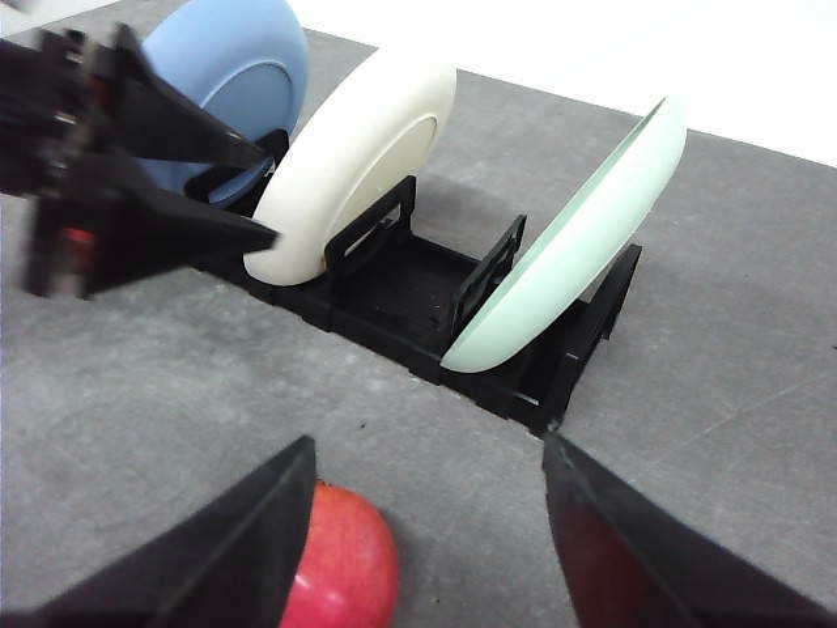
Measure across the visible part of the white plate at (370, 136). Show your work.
Real size ≈ 16.9 cm
Edges: (251, 275), (434, 62)
Size in pixels = sqrt((434 - 251)^2 + (275 - 62)^2) = 281 px
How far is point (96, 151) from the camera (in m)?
0.239
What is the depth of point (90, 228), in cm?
23.1
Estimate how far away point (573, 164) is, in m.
0.606
